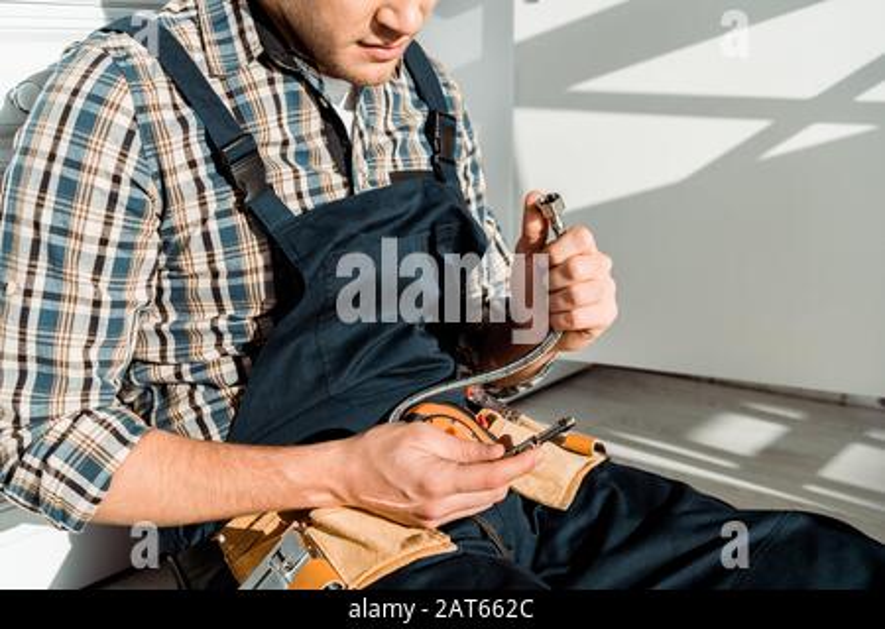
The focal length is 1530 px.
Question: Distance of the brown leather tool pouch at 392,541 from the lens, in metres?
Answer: Somewhere near 1.256 metres.

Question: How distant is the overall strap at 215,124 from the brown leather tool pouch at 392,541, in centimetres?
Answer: About 38.3 centimetres, straight-line.

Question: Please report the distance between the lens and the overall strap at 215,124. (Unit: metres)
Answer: Maybe 1.302 metres.

